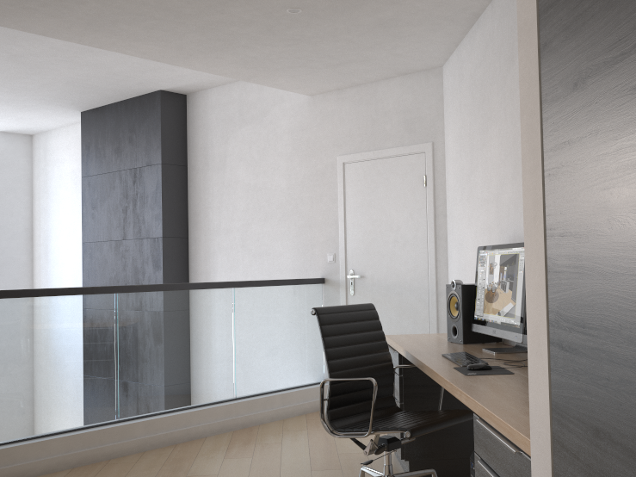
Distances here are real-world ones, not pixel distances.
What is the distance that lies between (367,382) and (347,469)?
91cm

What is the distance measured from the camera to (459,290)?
4.18 meters

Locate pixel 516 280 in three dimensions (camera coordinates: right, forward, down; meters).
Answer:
(0.93, 3.54, 0.20)

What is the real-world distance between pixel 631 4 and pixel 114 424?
449 cm

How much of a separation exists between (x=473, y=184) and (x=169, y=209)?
3.79 meters

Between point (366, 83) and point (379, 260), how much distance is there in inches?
57.7

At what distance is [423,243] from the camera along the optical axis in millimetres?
5881

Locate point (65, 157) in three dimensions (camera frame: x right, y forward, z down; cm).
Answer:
(-310, 957, -99)

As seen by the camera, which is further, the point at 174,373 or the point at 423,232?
the point at 423,232

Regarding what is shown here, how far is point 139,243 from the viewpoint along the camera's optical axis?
7.91 meters

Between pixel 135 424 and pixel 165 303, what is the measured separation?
845 millimetres

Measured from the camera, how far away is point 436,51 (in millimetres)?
5365

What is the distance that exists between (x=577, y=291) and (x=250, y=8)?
338 centimetres

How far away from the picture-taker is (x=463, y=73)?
5098 mm

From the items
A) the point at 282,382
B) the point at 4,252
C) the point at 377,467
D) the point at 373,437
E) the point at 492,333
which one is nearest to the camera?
the point at 492,333

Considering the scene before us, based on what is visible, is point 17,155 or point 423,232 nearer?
point 423,232

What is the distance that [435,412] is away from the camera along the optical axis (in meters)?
3.71

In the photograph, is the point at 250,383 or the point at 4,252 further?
the point at 4,252

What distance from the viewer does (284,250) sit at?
273 inches

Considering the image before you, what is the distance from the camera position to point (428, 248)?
585cm

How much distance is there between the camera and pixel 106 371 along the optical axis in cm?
505

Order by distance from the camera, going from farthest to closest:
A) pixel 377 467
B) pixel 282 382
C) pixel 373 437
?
pixel 282 382 → pixel 373 437 → pixel 377 467

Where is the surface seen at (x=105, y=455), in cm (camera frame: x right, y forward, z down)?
(-134, 490, 137)
